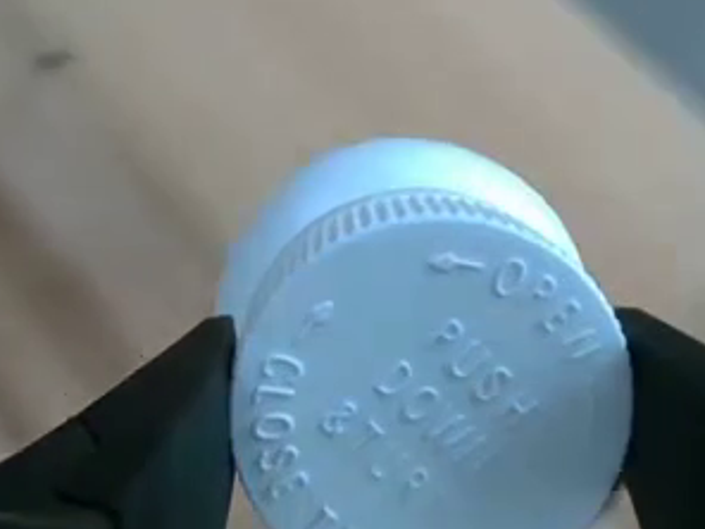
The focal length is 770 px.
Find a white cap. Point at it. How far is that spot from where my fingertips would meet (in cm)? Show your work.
Where the fingertips would meet: pixel (422, 347), depth ≈ 10.9 cm
White cap: pixel (432, 370), depth ≈ 9.2 cm
Ahead = object depth − fingertip depth = 9.2 − 10.9 = -1.7 cm
Right of the fingertips ≈ 0.0 cm
Down from the fingertips ≈ 0.0 cm
Total distance = √(ahead² + right² + down²) = √((-1.7)² + 0.0² + 0.0²) = 1.7 cm
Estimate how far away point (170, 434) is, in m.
0.07
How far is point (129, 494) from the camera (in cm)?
6.3
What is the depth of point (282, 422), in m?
0.09
